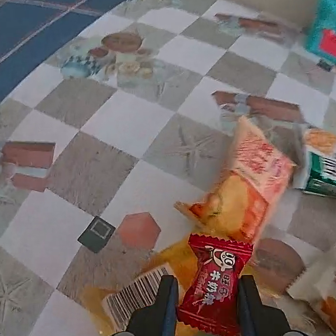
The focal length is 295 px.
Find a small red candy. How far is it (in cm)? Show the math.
Position in the image: (212, 287)
Opposite edges: (207, 333), (222, 238)
Size in pixels = √((222 − 207)² + (333 − 238)²) = 96 px
Physical size ≈ 4.1 cm
Depth = focal length × physical size ÷ size in pixels = 295 × 4.1 ÷ 96 = 12.6 cm
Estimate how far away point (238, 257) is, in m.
0.124
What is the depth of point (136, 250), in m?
0.208
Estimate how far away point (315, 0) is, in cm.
32.8
